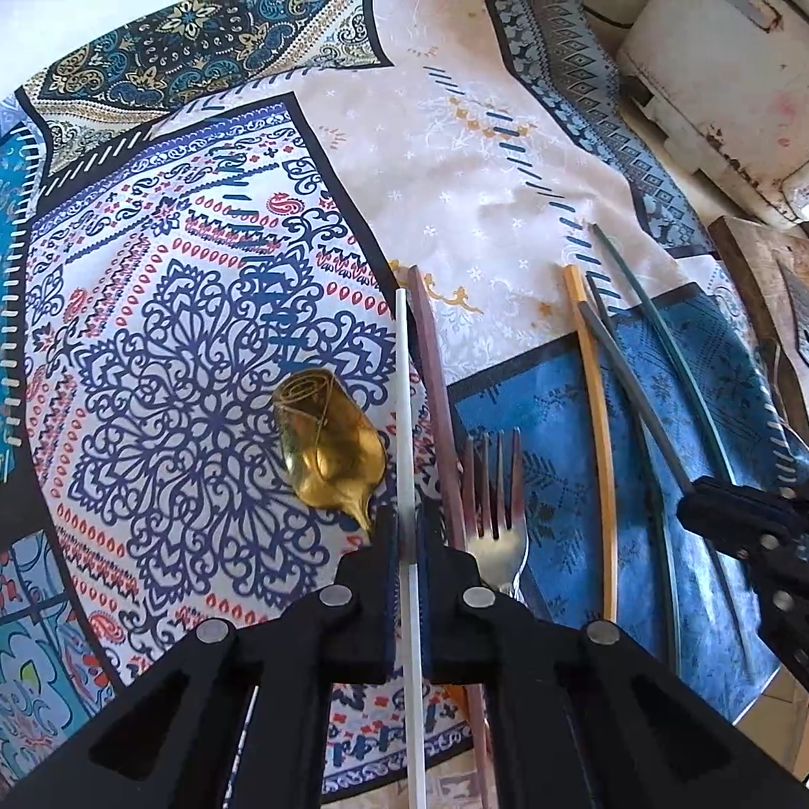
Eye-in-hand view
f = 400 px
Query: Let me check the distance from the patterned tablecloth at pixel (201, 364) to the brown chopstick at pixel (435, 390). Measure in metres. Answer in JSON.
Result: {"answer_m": 0.088}
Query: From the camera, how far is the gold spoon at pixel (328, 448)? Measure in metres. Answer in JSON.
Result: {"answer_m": 0.123}
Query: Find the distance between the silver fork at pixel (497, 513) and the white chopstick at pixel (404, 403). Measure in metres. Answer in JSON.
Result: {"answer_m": 0.053}
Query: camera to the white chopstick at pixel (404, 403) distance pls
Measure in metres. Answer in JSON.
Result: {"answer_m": 0.128}
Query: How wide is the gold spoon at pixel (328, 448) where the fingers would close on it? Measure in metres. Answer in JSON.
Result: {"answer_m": 0.033}
